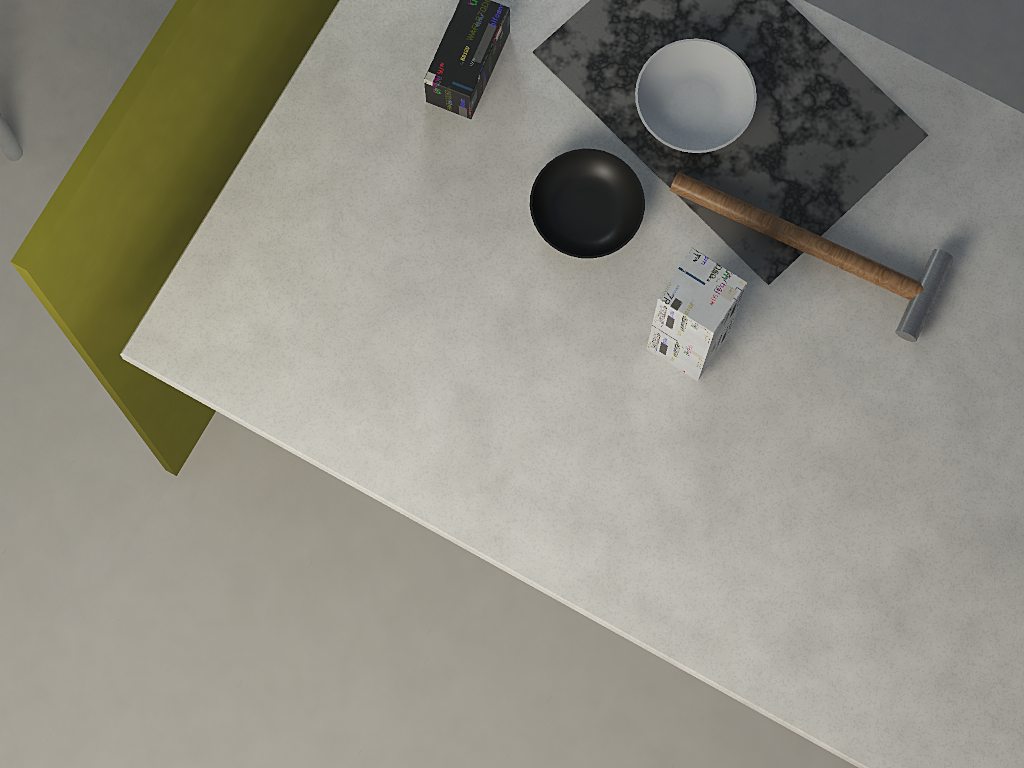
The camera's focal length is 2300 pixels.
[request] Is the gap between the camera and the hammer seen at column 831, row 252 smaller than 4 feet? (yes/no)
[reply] No.
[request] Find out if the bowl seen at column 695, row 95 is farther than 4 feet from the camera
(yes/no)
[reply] Yes.
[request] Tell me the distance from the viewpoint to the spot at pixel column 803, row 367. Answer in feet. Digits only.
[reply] 8.8
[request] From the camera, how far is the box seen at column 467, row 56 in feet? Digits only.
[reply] 8.8
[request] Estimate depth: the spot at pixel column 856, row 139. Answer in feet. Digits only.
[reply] 9.0
